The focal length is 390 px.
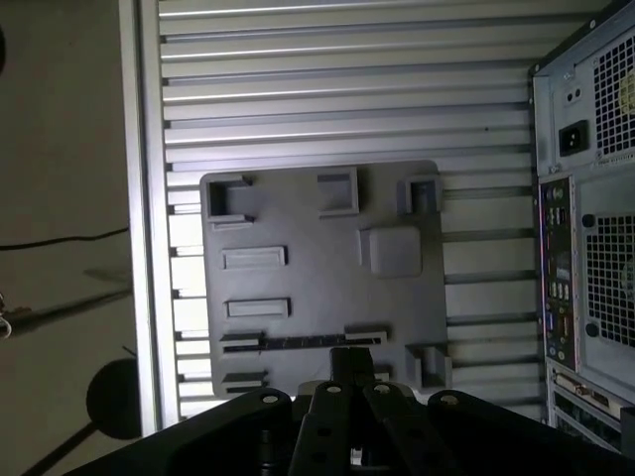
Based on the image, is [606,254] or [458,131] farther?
[458,131]

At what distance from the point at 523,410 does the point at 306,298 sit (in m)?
0.230

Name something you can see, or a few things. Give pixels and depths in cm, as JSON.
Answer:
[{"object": "grey plastic tray", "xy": [317, 269], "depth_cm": 35.6}]

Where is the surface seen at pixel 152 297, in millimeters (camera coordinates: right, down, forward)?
(-156, 53, 368)

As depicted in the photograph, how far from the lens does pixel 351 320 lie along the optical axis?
1.172 ft

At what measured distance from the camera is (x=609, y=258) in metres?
0.273

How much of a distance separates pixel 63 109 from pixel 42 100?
70 millimetres

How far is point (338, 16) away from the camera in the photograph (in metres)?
0.360

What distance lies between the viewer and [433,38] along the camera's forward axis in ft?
1.179

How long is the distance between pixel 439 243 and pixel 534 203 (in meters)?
0.096

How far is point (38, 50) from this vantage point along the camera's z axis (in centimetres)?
116.2

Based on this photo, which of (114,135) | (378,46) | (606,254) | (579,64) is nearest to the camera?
(606,254)

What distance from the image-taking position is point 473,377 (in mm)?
365

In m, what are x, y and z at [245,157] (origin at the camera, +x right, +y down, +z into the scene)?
(-0.067, -0.079, 0.363)

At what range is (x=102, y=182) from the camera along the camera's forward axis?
1.160 metres

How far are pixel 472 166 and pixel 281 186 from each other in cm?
17.8

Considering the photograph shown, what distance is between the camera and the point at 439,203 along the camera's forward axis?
32.1cm

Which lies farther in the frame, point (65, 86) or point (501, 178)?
point (65, 86)
